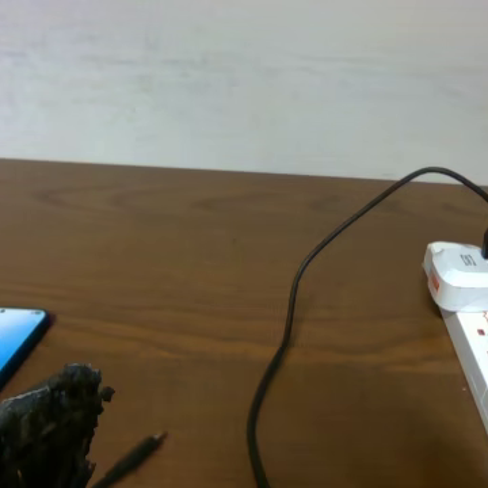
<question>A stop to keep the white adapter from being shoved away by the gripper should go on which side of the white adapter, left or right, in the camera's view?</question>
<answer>Right</answer>
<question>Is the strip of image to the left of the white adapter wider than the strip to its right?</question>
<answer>Yes</answer>
